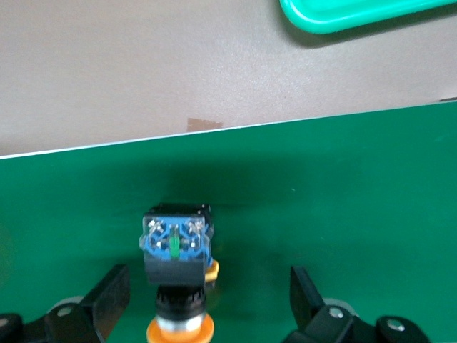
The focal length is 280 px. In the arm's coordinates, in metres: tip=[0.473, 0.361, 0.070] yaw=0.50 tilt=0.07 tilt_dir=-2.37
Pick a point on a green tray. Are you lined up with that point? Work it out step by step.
Green tray: pixel (315, 16)
Where the gripper would land: (212, 273)
Gap right in the image ≈ 0.070 m
Gap up in the image ≈ 0.163 m
Image right, in the arm's axes = (cos(yaw), sin(yaw)) = (cos(0.50), sin(0.50)) = (0.878, 0.479)
Image up, in the arm's axes = (-sin(yaw), cos(yaw)) = (-0.479, 0.878)
Move = gap right × image right + gap up × image up = 0.070 × (0.878, 0.479) + 0.163 × (-0.479, 0.878) = (-0.017, 0.177) m
Target = tip + move = (0.473, 0.361) + (-0.017, 0.177) = (0.456, 0.538) m
Distance to move = √((-0.017)² + 0.177²) = 0.178 m
Lined up (within 0.02 m)? 0.178 ≥ 0.02, so no
